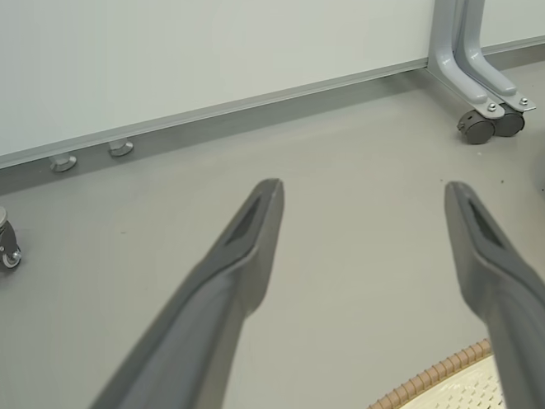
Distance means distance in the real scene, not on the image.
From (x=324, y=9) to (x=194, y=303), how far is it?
2.054 feet

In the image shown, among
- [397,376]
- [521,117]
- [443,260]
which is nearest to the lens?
[397,376]

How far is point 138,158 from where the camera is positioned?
718 millimetres

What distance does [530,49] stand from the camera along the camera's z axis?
0.800 metres

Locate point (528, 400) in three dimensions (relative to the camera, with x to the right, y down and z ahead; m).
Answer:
(0.040, 0.031, 0.058)

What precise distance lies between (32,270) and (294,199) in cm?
35.4

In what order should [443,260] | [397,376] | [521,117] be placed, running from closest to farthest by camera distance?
[397,376], [443,260], [521,117]

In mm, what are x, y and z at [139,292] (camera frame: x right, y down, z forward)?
(-159, 107, 540)

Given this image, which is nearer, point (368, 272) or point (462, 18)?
point (368, 272)

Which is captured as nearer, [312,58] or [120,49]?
[120,49]

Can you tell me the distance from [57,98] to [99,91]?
0.172ft

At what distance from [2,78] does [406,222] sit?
0.562 m

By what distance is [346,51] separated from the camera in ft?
2.182

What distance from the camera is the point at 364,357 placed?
0.442 meters

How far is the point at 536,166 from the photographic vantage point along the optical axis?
591 millimetres

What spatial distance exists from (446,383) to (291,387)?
0.644ft

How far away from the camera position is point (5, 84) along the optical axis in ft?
1.849

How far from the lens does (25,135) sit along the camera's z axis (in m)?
0.619

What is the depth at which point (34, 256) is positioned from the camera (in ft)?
1.970

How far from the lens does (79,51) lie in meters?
0.559

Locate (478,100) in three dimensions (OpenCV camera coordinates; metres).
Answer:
(0.350, -0.178, 0.624)

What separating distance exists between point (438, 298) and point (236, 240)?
448 mm

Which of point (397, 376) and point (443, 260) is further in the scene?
point (443, 260)
